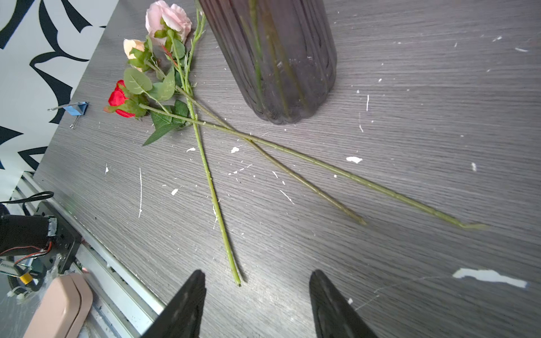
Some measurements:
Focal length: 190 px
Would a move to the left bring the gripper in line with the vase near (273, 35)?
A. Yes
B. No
B. No
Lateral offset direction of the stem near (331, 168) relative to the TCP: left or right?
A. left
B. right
B. right
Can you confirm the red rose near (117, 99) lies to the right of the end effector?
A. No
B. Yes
A. No
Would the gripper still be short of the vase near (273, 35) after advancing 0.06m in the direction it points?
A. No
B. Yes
B. Yes
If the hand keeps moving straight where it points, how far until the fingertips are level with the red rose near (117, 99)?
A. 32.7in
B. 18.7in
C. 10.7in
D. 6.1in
C. 10.7in
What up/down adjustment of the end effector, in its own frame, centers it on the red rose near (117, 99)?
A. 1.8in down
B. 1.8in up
B. 1.8in up
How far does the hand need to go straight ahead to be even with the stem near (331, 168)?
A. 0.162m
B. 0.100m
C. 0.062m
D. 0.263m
B. 0.100m
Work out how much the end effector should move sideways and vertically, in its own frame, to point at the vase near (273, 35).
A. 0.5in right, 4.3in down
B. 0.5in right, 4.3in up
B. 0.5in right, 4.3in up
